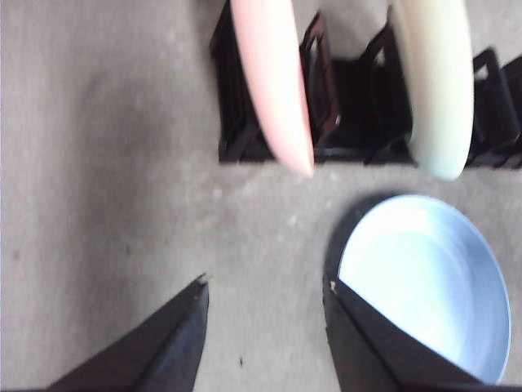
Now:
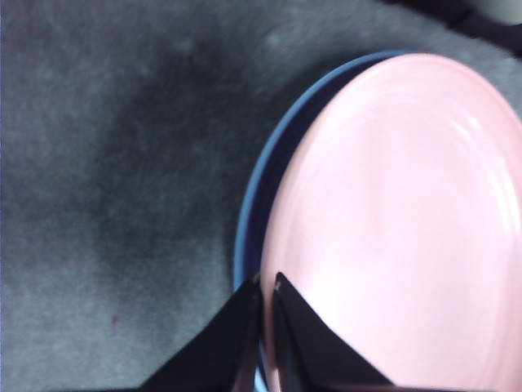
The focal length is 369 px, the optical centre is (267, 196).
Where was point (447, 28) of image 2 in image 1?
[415, 167]
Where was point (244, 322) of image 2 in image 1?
on the gripper
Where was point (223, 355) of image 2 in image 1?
on the gripper
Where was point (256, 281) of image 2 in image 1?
on the gripper
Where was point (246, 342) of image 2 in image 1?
on the gripper
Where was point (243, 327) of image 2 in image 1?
on the gripper
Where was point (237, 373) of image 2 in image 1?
on the gripper
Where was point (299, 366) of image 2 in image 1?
on the gripper
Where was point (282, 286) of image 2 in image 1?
on the gripper
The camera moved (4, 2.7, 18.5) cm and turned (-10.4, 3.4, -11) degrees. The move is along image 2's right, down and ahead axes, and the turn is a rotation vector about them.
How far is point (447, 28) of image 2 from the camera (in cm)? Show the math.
Same point in image 1: (415, 167)
Lens distortion: small
Without the rotation = (415, 167) rotated by (10.4, -3.4, 11) degrees = (403, 127)
Shift in y = 127 - 28 = 99 px
Pixels from centre = 127 - 196 = -69 px
Depth = (focal length * move down - pixels from centre * move ahead) / shift = (369 * 2.7 - (-69) * 18.5) / 99 = (996.3 - (-1276.5)) / 99 = 2272.8 / 99 = 23.0 cm
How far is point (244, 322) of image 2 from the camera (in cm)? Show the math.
Same point in image 1: it moves with the camera, so can't triangulate
Estimated depth ~ 8.9 cm
